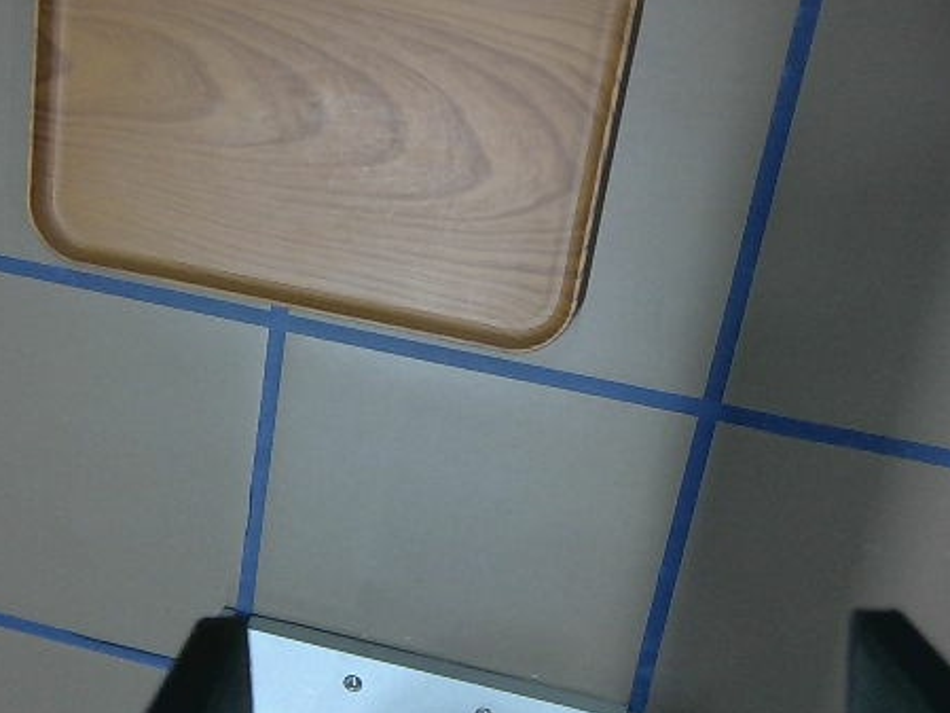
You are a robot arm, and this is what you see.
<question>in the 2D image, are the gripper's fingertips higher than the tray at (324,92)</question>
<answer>no</answer>
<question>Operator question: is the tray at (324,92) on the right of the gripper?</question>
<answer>no</answer>
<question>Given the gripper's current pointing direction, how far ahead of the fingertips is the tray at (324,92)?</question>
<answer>36 centimeters</answer>
